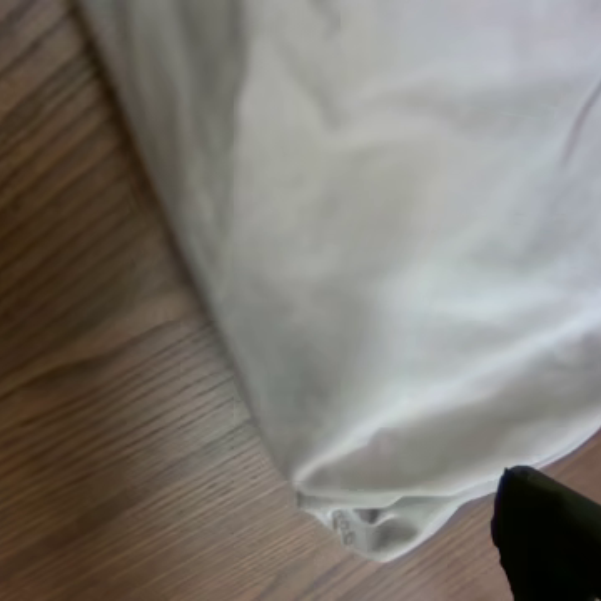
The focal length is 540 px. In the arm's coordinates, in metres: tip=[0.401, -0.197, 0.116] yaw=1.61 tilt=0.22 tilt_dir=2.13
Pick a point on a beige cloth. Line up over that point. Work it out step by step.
Beige cloth: pixel (461, 172)
Spot straight below the gripper: (174, 282)
Error right in the picture: about 0.115 m
Error up in the picture: about 0.041 m
Picture right, in the arm's axes = (cos(yaw), sin(yaw)) = (cos(1.61), sin(1.61)) = (-0.039, 0.999)
Picture up, in the arm's axes = (-sin(yaw), cos(yaw)) = (-0.999, -0.039)
Move = error right * picture right + error up * picture up = 0.115 * (-0.039, 0.999) + 0.041 * (-0.999, -0.039) = (-0.045, 0.113) m
Goal = tip + move = (0.401, -0.197) + (-0.045, 0.113) = (0.356, -0.084) m
Length of the move = sqrt((-0.045)^2 + 0.113^2) = 0.122 m
Already lined up (within 0.02 m)? 0.122 >= 0.02, so no
